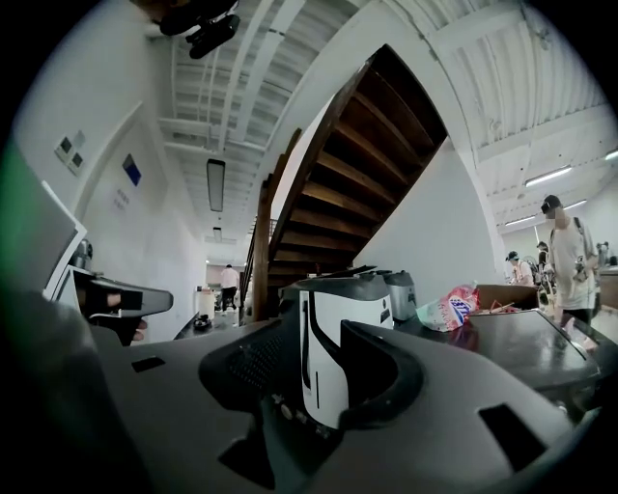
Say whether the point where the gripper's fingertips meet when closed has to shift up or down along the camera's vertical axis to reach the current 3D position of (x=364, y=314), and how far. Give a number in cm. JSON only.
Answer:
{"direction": "down", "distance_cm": 25.8}

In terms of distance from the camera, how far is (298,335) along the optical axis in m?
0.797

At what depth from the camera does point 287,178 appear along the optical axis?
1.532m

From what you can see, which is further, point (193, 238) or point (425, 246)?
point (193, 238)

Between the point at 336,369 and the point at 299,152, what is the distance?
1801 millimetres

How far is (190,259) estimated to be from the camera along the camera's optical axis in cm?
290.8

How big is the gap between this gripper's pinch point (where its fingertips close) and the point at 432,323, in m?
0.614

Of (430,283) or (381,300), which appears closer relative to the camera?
(381,300)

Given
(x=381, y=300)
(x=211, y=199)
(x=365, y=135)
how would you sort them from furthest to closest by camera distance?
(x=211, y=199), (x=365, y=135), (x=381, y=300)

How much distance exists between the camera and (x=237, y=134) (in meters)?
1.123

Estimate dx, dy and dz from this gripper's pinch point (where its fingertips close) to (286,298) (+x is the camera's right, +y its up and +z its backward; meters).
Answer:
(-0.166, -0.274, -0.839)

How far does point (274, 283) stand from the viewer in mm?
2066

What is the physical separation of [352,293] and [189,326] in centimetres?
373.9

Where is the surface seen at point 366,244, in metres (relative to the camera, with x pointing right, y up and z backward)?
(0.811, 0.079, -2.110)

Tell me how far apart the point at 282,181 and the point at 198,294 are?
3.932 m

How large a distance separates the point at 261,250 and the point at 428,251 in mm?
1949

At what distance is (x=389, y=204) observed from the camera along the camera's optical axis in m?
1.725

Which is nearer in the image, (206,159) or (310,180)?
(310,180)

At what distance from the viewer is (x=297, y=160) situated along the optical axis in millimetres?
1408

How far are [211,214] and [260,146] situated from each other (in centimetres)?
262.8

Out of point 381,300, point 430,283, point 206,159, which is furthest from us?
point 206,159

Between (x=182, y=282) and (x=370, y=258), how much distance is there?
3.494 meters

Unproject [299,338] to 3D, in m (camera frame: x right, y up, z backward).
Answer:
(-0.072, -0.520, -0.785)

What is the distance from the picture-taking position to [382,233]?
190.9 cm

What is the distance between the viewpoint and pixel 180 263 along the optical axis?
2223 mm

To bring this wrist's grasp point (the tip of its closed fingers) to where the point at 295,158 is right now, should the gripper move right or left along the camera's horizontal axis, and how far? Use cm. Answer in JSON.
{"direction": "left", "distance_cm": 16.5}

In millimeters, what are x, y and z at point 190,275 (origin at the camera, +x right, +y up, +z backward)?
(-2951, -622, -2940)
